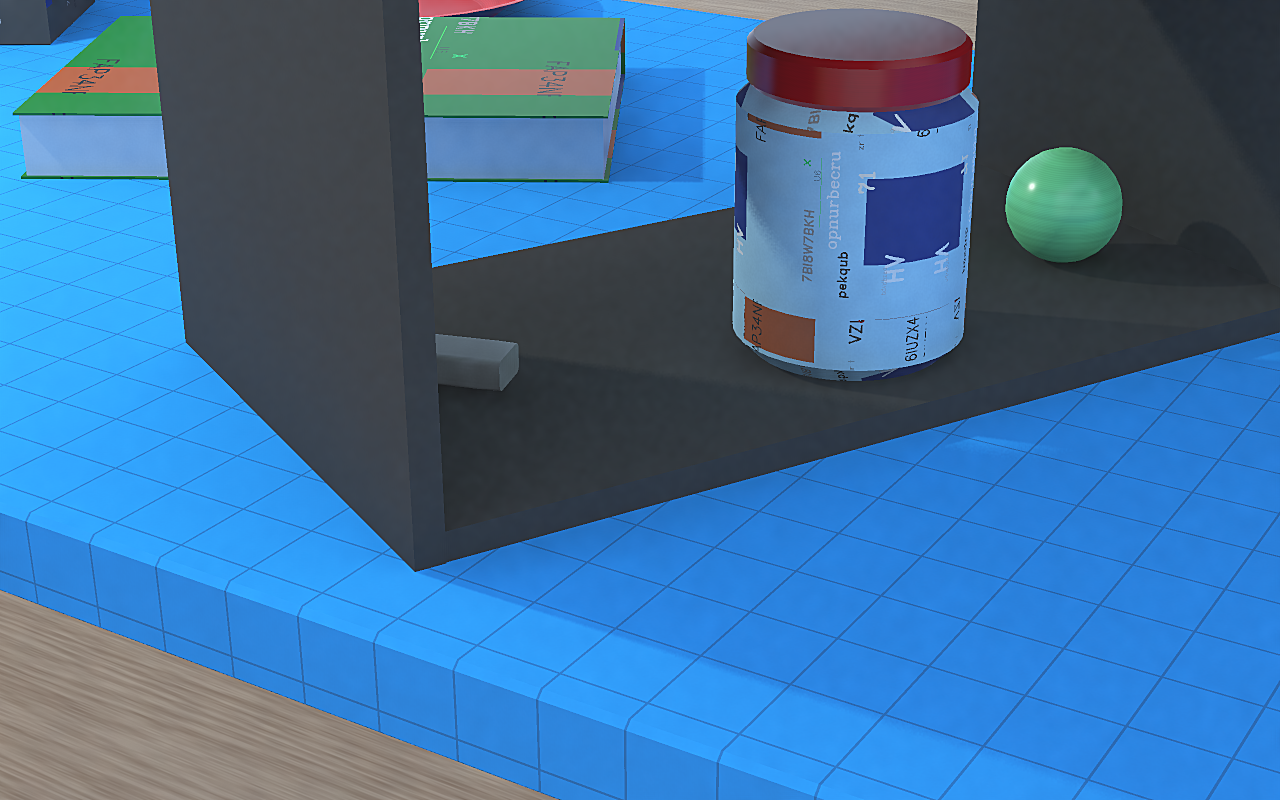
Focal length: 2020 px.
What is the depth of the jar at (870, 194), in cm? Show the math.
Real size ≈ 7.1 cm
Edge pixels: (735, 192), (972, 197)
Apparent size = sqrt((972 - 735)^2 + (197 - 192)^2) = 237 px
Distance = focal length * real size / apparent size = 2020 * 7.1 / 237 = 60.5 cm
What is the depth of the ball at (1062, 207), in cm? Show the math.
Real size ≈ 3.9 cm
Edge pixels: (1045, 259), (1082, 150)
Apparent size = sqrt((1082 - 1045)^2 + (259 - 150)^2) = 115 px
Distance = focal length * real size / apparent size = 2020 * 3.9 / 115 = 68.5 cm
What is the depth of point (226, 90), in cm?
57.6
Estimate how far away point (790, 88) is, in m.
0.58
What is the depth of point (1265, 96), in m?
0.67
